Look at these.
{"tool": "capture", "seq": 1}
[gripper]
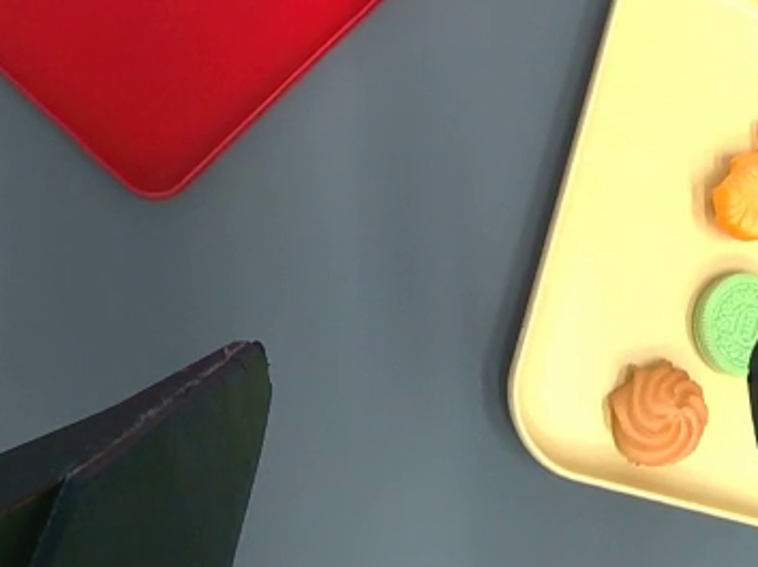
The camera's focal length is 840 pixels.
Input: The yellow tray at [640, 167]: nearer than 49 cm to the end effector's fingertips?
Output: yes
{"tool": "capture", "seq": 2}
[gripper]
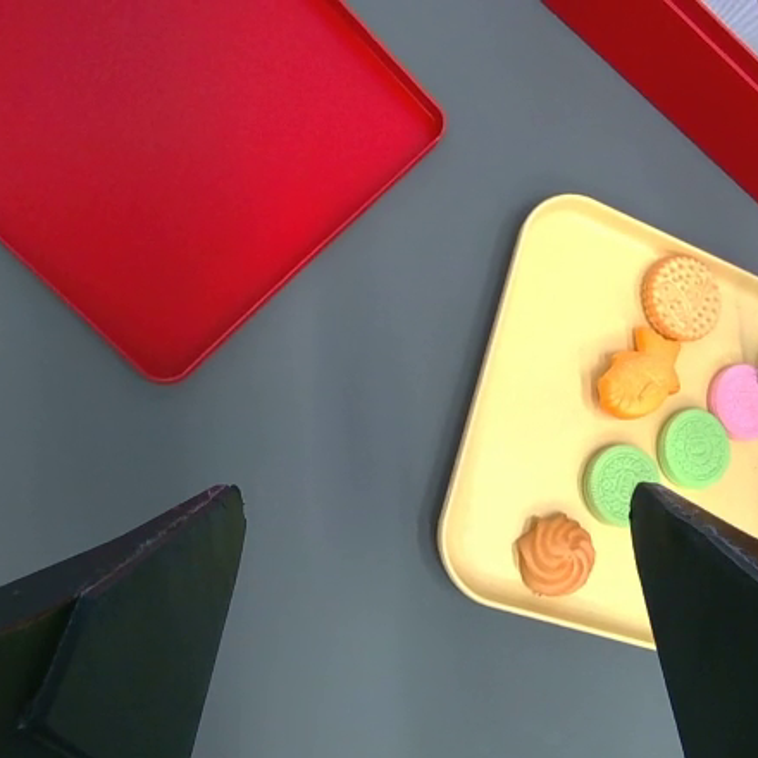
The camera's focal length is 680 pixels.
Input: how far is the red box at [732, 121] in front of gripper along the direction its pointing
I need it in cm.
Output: 28.6 cm or so.
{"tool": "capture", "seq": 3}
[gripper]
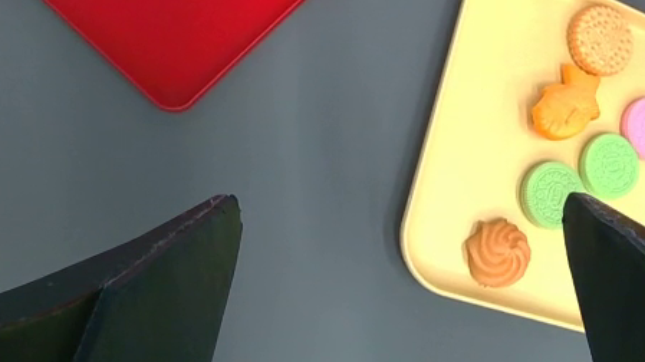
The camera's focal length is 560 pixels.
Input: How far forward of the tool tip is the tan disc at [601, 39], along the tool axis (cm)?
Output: Something like 21.4 cm.
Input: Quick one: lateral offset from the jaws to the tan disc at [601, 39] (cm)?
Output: From here, 13.5 cm right.
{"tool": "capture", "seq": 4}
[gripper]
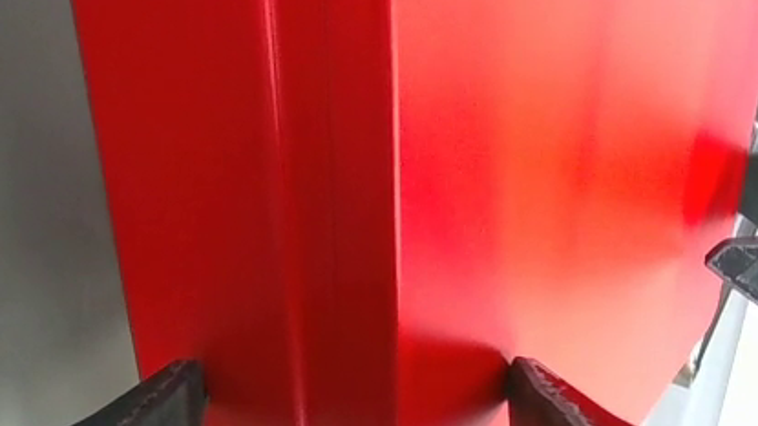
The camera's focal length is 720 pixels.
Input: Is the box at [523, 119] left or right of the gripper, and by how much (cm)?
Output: Something like 3.0 cm right.
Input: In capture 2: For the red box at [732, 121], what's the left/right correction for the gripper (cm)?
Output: About 16.5 cm right, I think.
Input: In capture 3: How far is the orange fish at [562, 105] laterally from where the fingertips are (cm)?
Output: 10.3 cm right, roughly.
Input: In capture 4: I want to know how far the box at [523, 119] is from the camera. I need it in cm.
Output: Estimated at 12.6 cm.
